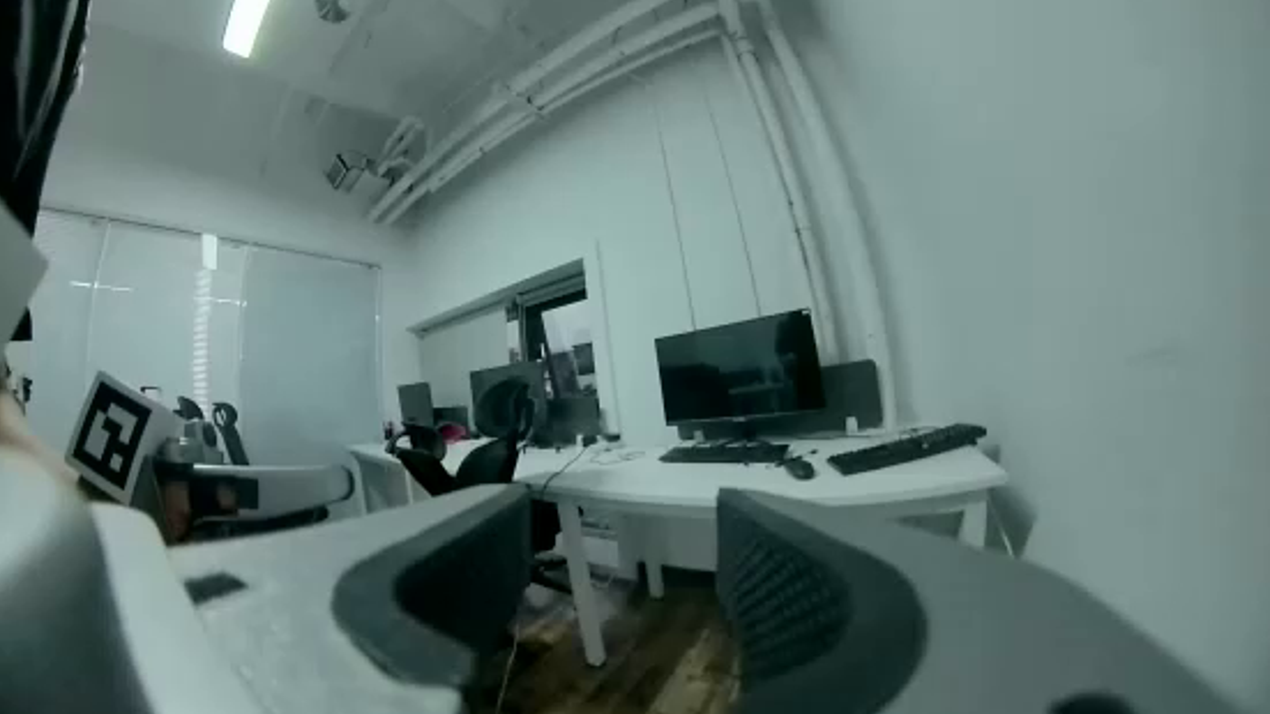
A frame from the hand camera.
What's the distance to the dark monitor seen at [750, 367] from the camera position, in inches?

The depth is 48.5in.

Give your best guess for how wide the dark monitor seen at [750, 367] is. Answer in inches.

Something like 13.5in.

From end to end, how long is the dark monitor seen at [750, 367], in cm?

It measures roughly 59.7cm.

